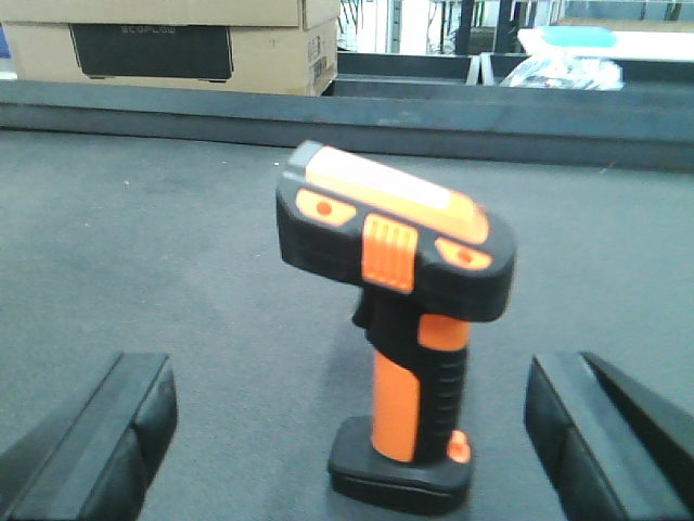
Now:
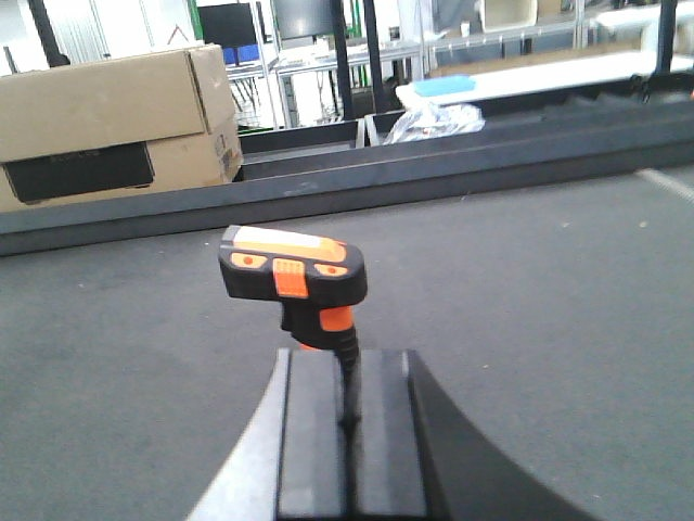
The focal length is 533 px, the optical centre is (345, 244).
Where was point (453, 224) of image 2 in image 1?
[589, 202]
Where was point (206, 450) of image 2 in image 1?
[215, 451]
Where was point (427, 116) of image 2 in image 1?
[556, 66]
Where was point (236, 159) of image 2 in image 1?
[329, 71]
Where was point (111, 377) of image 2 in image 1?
[125, 307]
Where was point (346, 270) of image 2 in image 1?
[489, 262]
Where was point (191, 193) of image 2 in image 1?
[269, 100]
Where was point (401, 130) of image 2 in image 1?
[522, 77]
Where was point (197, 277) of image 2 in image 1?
[257, 202]
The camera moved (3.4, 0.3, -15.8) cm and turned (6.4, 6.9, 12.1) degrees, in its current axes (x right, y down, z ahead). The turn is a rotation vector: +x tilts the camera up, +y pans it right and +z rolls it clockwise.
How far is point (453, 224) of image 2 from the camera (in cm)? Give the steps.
In image 1: (589, 202)
Lens distortion: small
Corrected for the turn = (589, 202) rotated by (-6.4, -6.9, -12.1) degrees = (507, 221)
Parallax in x = 507 - 453 = 54 px
Pixels from centre = 507 - 345 = 162 px
Depth = (focal length * move right - pixels from centre * move ahead) / parallax = (533 * 3.4 - 162 * (-15.8)) / 54 = (1812.2 - (-2559.6)) / 54 = 4371.8 / 54 = 81.0 cm
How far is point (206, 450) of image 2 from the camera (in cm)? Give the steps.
In image 1: (215, 451)
Lens distortion: small
Corrected for the turn = (215, 451) rotated by (-6.4, -6.9, -12.1) degrees = (194, 564)
Parallax in y = 564 - 450 = 114 px
Pixels from centre = 564 - 244 = 320 px
Depth = (focal length * move down - pixels from centre * move ahead) / parallax = (533 * 0.3 - 320 * (-15.8)) / 114 = (159.9 - (-5056)) / 114 = 5215.9 / 114 = 45.8 cm
